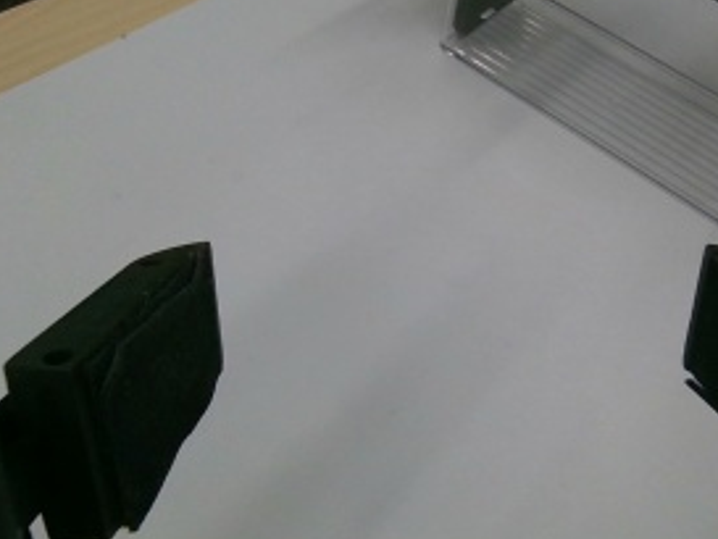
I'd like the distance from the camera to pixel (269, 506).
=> 242 mm
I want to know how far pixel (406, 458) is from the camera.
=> 254 mm
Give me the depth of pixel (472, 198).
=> 335 mm
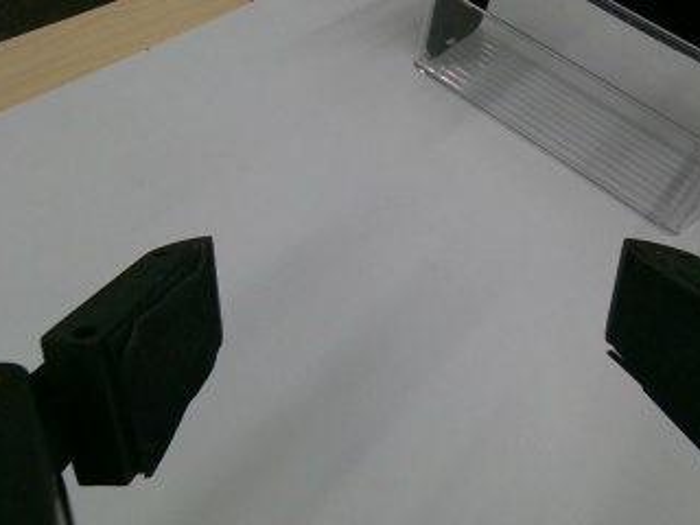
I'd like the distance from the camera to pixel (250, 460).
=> 232 mm
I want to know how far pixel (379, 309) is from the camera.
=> 281 mm
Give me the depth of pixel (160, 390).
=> 75 mm
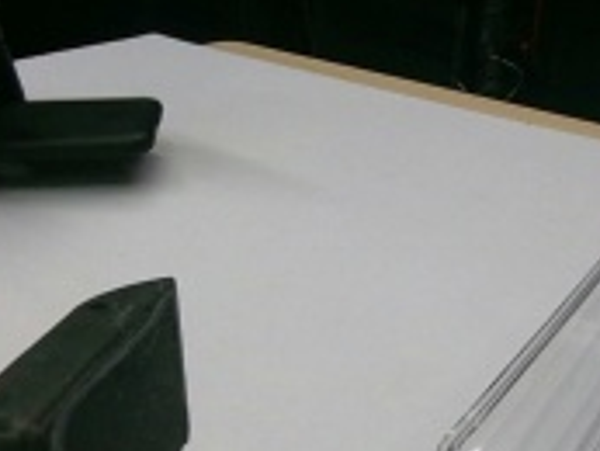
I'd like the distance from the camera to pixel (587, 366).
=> 211 mm
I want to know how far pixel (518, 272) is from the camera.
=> 342 mm
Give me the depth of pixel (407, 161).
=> 468 mm
